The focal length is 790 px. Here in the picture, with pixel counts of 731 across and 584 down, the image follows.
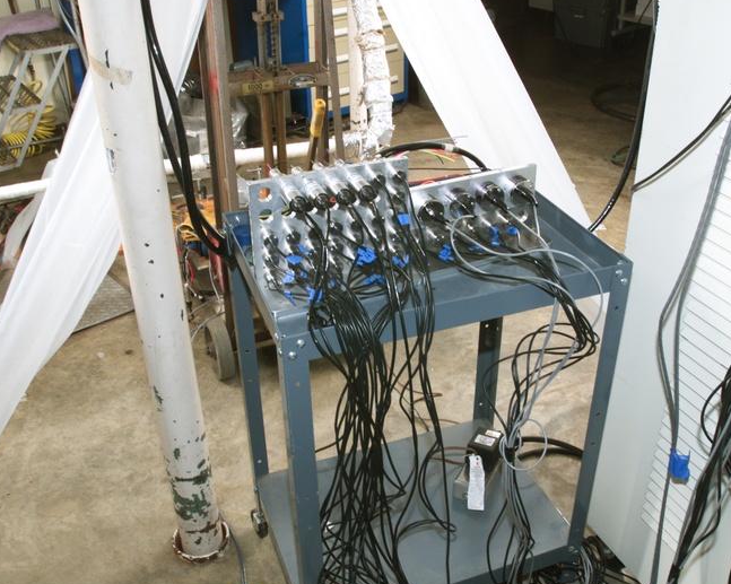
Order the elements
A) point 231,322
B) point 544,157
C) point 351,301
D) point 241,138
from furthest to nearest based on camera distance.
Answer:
point 241,138 → point 231,322 → point 544,157 → point 351,301

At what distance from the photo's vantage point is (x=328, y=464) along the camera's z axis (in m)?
2.07

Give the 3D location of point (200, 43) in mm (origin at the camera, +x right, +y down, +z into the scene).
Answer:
(-454, -684, 2158)

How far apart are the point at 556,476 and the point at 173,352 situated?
46.0 inches

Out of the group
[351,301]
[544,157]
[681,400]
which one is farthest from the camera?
[544,157]

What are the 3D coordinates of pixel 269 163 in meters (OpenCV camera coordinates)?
(-0.31, -0.42, 2.56)

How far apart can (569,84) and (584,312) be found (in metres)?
3.24

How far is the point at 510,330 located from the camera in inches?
113

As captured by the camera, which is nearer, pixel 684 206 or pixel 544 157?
pixel 684 206

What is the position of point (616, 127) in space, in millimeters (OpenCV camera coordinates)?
(1438, -946, 4522)

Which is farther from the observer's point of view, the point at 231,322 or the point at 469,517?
the point at 231,322

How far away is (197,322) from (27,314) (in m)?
1.17

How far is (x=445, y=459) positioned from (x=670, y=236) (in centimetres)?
83

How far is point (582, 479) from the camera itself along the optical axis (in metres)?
1.70

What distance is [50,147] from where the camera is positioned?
426cm

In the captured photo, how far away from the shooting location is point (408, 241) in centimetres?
147

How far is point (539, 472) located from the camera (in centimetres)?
224

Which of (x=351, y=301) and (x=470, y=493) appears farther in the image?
(x=470, y=493)

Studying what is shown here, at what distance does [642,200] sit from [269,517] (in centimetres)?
114

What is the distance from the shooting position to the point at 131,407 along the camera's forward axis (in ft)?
8.27

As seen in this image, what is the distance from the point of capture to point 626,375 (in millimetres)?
1773

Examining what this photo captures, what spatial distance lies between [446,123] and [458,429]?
2.74ft

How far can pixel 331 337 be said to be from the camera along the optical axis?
133 cm
